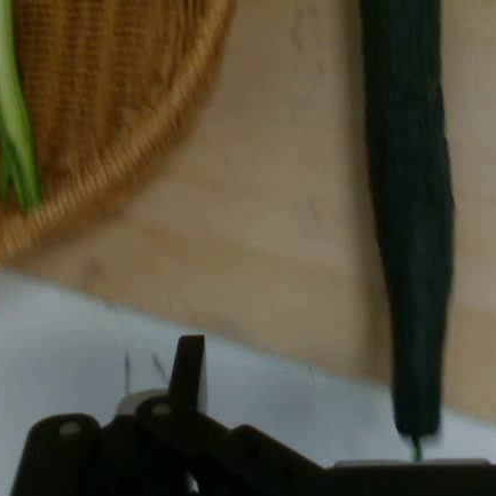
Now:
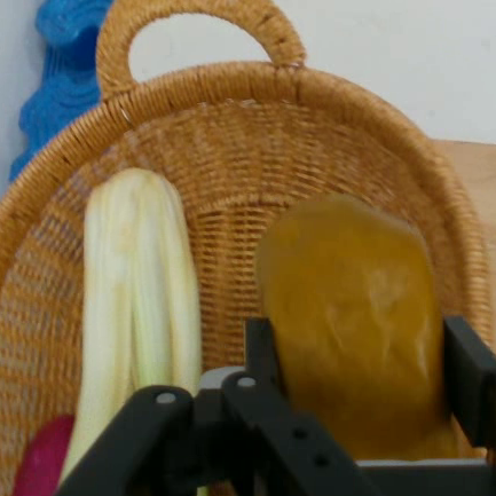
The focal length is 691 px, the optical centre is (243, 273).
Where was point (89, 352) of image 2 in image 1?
out of view
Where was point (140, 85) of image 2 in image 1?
out of view
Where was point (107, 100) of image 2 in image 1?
out of view
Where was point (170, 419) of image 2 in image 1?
on the gripper
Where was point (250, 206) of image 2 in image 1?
out of view
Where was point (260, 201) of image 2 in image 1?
out of view
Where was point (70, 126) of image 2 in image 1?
out of view
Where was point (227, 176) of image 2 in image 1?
out of view
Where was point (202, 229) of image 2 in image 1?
out of view
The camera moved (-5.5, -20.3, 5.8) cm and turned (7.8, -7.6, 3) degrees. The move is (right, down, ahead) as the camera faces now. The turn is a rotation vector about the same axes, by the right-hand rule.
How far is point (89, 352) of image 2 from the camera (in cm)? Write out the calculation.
Same point in image 1: out of view, so can't triangulate
Depth by eye ≈ 35.0 cm
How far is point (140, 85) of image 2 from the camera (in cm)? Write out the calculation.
Same point in image 1: out of view, so can't triangulate
Depth by eye ≈ 36.5 cm
